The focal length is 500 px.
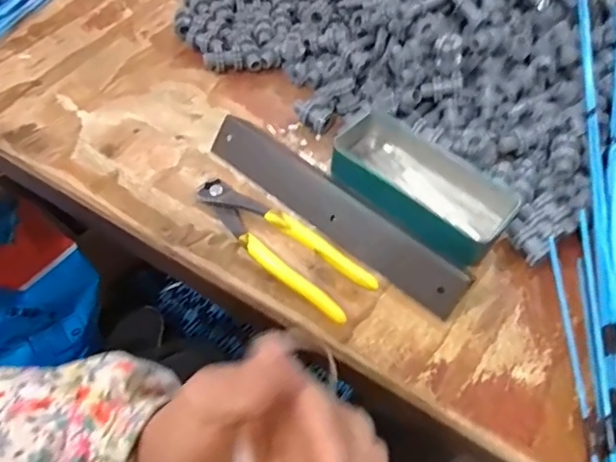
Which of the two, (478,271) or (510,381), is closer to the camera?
(510,381)

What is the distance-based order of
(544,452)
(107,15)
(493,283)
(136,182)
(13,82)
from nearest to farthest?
(544,452) < (493,283) < (136,182) < (13,82) < (107,15)

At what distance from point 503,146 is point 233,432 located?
1.142 feet

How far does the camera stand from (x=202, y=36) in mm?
525

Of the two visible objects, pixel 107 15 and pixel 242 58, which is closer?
pixel 242 58

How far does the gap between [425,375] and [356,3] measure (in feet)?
1.293

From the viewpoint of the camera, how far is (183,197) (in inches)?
16.64

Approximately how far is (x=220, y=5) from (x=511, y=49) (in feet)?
1.041

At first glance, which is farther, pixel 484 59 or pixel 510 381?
pixel 484 59

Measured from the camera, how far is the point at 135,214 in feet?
1.342

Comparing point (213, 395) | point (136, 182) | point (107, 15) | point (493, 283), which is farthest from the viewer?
point (107, 15)

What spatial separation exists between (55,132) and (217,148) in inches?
5.85

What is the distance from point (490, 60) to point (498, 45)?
2.6cm

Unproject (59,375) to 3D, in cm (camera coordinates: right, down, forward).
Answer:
(-15.3, 9.0, 31.2)

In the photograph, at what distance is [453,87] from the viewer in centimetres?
46.5

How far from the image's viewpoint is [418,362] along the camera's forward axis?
13.71 inches

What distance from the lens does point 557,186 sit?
424 millimetres

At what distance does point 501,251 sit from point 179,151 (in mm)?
295

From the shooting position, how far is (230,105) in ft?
1.616

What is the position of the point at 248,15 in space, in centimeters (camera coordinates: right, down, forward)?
(-6.5, -23.8, 55.1)

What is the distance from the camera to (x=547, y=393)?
337 millimetres

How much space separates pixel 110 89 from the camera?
1.637 ft

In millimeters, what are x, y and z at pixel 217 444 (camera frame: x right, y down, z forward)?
(-41, 96, 225)
